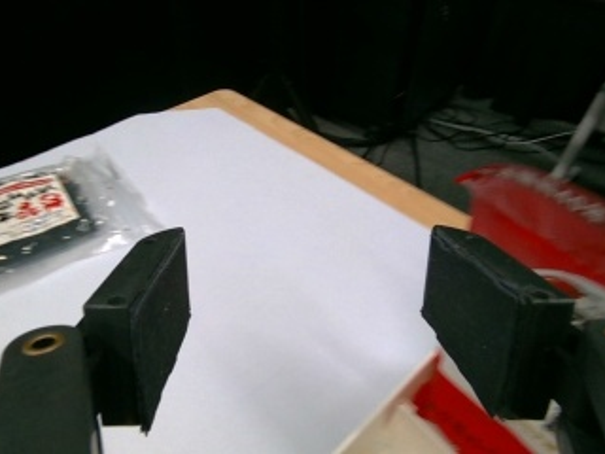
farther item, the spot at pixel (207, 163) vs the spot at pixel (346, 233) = spot at pixel (207, 163)
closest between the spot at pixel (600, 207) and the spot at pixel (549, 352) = spot at pixel (549, 352)
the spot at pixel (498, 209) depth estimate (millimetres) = 217
